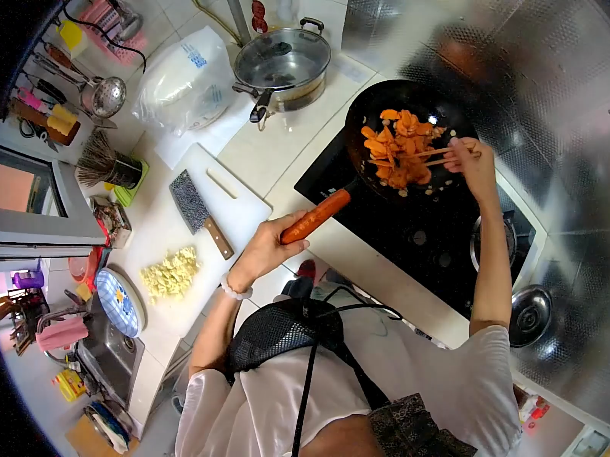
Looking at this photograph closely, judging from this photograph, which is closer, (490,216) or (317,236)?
(490,216)

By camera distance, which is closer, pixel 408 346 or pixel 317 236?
pixel 408 346

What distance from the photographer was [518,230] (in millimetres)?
524

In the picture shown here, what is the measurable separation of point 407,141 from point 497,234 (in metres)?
0.322

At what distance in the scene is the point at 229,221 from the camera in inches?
22.66

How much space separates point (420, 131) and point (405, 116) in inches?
2.07

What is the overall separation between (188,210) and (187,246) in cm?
9.7

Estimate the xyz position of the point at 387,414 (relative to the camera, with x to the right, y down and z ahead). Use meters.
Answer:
(0.064, 0.160, 0.143)

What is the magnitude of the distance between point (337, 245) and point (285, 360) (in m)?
0.332

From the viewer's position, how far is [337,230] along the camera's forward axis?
55.7cm

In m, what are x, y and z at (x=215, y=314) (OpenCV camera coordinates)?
(-0.143, 0.131, 0.328)

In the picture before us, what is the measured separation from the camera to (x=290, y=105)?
61.3cm

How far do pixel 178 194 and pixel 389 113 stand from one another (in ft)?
1.958

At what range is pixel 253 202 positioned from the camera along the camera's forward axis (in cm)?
58.2

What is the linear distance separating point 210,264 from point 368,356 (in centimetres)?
45.2

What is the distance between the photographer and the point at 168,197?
0.601m

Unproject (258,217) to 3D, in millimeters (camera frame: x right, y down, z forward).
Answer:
(-118, -28, 579)

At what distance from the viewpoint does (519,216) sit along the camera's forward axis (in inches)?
20.73

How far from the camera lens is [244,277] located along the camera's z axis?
34.4cm

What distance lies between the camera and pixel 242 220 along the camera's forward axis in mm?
575
